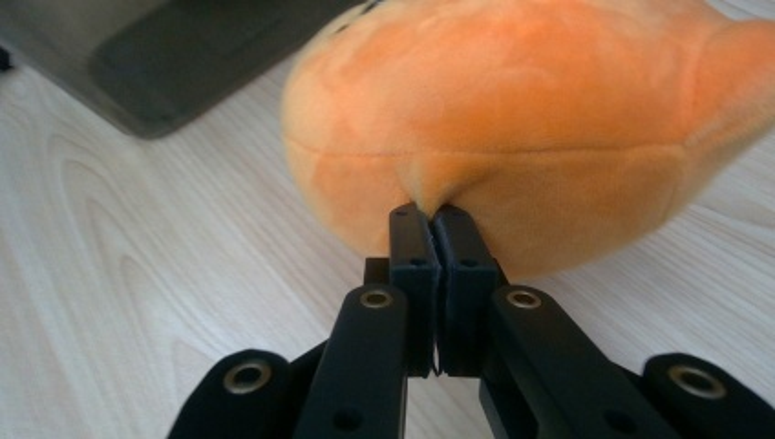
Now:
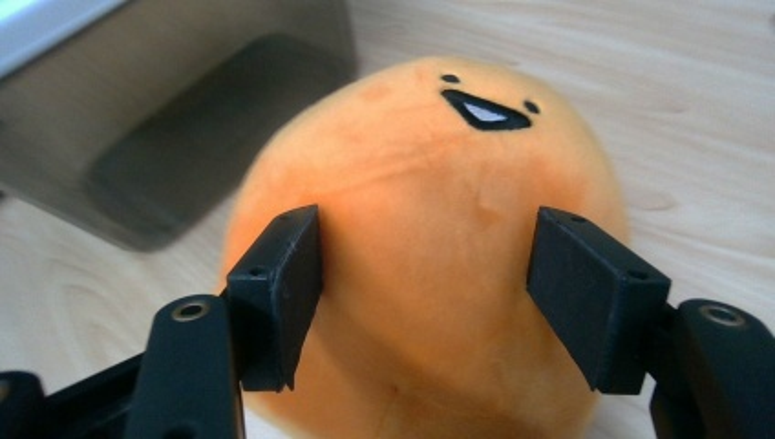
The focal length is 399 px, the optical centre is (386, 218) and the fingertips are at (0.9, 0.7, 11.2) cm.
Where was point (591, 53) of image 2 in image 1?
out of view
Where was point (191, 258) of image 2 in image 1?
[187, 151]
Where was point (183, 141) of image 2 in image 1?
[192, 34]
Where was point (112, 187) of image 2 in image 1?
[119, 70]
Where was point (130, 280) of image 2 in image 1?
[128, 163]
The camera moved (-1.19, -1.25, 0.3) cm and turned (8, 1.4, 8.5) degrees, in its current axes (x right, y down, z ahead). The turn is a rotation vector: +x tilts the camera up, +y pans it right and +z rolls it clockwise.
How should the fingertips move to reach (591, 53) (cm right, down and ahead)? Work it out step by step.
Match in image 1: out of view, so can't triangulate
Depth ≈ 25.5 cm
Right of the camera ≈ 13.2 cm
Down from the camera ≈ -10.7 cm
Offset = (right, down, depth) - fingertips = (13.2, -10.7, 25.5) - (0.9, 0.7, 11.2) = (12.3, -11.4, 14.3) cm
Between the fingers? no
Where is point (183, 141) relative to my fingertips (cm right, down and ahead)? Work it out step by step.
Match in image 1: (192, 34)
Lens distortion: small, but the shift is too small to rely on once the turn is undone
Depth ≈ 25.5 cm
Right of the camera = (x - centre x) · depth / focal length = (183 - 386) · 25.5 / 399 = -13.0 cm
Down from the camera = (y - centre y) · depth / focal length = (141 - 218) · 25.5 / 399 = -4.9 cm
Offset = (right, down, depth) - fingertips = (-13.0, -4.9, 25.5) - (0.9, 0.7, 11.2) = (-13.9, -5.6, 14.3) cm
Between the fingers? no
